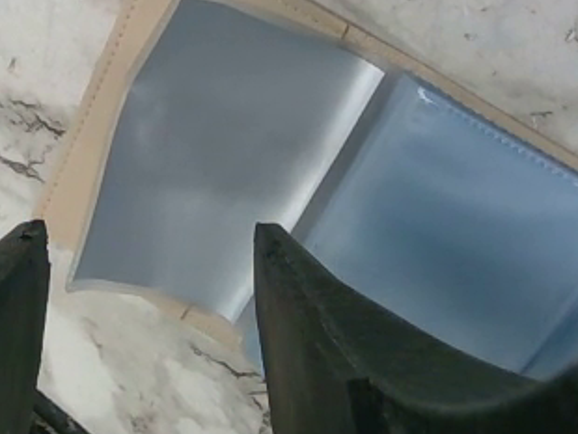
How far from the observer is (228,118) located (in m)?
0.20

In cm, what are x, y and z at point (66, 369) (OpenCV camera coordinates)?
(-8.3, 5.7, 27.0)

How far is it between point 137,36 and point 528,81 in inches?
4.45

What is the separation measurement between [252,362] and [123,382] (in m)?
0.06

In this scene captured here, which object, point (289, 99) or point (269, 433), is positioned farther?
point (269, 433)

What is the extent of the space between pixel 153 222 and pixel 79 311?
0.07 meters

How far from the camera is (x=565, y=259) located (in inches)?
7.12

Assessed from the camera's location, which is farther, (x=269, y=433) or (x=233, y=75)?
(x=269, y=433)

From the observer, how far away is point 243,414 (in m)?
0.24

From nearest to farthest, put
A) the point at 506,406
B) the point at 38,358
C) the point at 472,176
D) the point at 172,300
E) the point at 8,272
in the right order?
the point at 506,406, the point at 8,272, the point at 38,358, the point at 472,176, the point at 172,300

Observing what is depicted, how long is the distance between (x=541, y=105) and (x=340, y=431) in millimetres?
132

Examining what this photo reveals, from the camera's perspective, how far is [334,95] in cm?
19.2

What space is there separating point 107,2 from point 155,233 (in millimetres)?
76

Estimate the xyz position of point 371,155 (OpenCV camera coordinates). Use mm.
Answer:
(21, -16, 193)

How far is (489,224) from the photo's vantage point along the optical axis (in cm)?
18.6

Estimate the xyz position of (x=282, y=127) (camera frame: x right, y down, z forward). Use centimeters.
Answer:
(-0.2, -2.4, 19.8)

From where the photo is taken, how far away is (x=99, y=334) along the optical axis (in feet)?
0.85

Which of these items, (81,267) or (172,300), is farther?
(172,300)

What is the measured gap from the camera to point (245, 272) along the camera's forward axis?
21.9 cm

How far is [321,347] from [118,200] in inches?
4.84

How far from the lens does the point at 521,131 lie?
18.6 cm

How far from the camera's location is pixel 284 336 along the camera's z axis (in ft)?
0.35

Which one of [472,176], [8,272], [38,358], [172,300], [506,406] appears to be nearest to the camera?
[506,406]
